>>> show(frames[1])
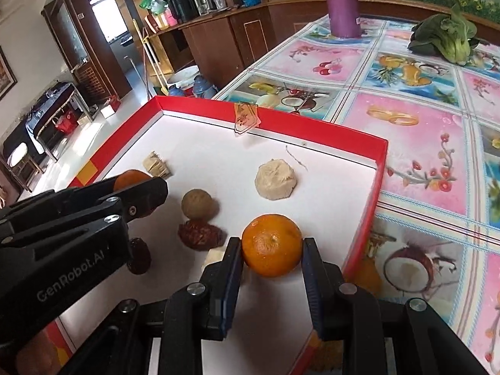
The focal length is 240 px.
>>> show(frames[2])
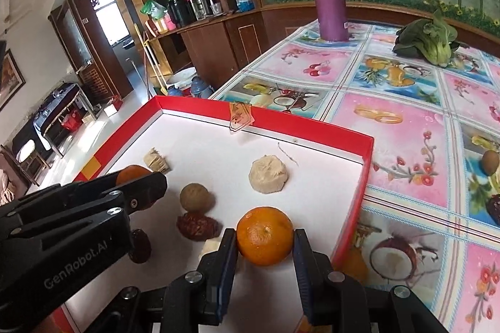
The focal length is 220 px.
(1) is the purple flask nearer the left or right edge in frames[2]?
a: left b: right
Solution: b
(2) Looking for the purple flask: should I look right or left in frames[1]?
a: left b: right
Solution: b
